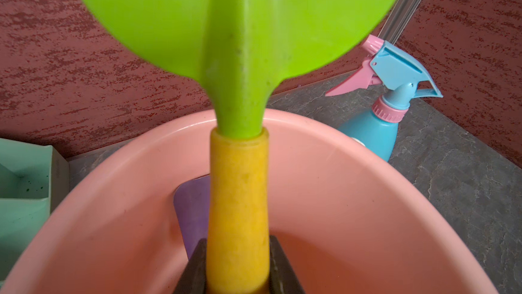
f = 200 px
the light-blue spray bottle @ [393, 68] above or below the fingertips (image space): above
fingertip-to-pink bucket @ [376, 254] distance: 10 cm
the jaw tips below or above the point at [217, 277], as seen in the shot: above
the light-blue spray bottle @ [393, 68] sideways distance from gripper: 15 cm right
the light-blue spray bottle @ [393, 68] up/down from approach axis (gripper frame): 5 cm up
